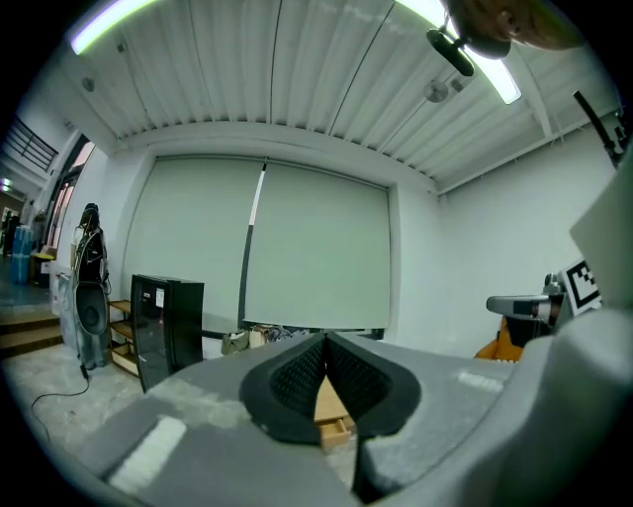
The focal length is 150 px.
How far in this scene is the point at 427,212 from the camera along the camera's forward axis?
1.829 m

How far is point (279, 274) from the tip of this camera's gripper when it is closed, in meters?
1.468

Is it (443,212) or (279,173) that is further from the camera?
(443,212)

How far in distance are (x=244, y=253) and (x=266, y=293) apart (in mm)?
476

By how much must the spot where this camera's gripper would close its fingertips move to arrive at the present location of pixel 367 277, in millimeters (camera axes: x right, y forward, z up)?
(553, 1570, -211)

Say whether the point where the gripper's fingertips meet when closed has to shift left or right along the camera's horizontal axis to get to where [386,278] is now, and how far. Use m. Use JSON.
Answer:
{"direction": "right", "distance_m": 0.812}

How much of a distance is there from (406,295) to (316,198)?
1.562 meters

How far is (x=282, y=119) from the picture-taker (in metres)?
1.323

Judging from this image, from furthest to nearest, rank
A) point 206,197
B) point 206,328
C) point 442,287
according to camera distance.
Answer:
point 442,287, point 206,197, point 206,328

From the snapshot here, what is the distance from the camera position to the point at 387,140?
1.417m

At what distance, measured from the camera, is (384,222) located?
182.4 cm

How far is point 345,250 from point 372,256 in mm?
349

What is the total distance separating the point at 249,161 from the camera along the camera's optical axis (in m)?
1.548

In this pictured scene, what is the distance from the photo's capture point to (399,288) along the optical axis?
62.40 inches

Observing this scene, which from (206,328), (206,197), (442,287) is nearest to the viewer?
(206,328)

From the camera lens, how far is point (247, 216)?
1482mm

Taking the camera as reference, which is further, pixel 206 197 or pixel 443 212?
pixel 443 212

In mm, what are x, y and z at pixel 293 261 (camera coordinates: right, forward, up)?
(-274, 1548, -72)

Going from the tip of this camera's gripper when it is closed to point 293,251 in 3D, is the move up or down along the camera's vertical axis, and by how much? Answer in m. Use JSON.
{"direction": "up", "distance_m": 0.096}

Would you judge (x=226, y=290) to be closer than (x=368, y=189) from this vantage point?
Yes

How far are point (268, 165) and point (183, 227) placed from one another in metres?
1.213

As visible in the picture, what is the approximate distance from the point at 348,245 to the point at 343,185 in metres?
0.770

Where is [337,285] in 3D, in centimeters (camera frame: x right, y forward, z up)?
(20.2, 160.4, -33.6)

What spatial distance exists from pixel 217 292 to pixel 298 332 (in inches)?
36.97

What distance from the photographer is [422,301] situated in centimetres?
162.0

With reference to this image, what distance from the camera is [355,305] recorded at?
1611 millimetres

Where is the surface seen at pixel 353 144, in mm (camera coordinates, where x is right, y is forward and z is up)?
(424, 1573, 1378)
